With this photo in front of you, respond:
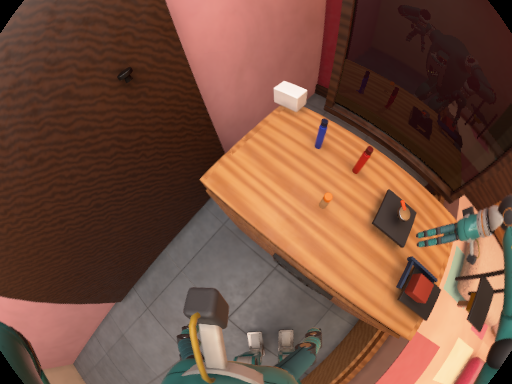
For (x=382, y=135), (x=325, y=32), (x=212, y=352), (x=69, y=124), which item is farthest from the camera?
(x=325, y=32)

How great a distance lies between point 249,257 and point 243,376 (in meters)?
1.160

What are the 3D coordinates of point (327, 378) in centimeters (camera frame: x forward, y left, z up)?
(59.3, -41.9, -109.2)

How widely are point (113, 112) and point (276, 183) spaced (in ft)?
2.051

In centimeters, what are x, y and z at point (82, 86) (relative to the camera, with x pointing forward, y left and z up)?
(30.0, 52.9, 32.2)

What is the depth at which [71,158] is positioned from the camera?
1.280 ft

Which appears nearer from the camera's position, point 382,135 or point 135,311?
point 382,135

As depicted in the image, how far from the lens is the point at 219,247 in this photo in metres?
1.215

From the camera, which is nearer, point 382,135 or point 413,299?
point 413,299

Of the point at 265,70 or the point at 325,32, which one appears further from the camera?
the point at 325,32

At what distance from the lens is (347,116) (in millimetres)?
663

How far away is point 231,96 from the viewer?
36.87 inches

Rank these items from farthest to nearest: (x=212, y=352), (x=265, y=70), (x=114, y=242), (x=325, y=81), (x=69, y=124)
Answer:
(x=325, y=81)
(x=265, y=70)
(x=114, y=242)
(x=69, y=124)
(x=212, y=352)

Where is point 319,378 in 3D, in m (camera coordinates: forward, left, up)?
(0.642, -0.393, -1.154)

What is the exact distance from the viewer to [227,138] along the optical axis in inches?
45.60

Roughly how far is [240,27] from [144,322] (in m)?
2.068

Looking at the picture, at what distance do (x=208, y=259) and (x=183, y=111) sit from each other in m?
0.960

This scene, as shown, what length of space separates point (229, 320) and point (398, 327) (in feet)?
3.335

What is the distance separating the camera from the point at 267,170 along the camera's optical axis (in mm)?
593

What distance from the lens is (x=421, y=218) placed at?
0.457 m

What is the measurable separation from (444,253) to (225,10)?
1.342 metres

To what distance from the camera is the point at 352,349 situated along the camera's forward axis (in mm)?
677

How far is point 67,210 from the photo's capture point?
1.467 feet
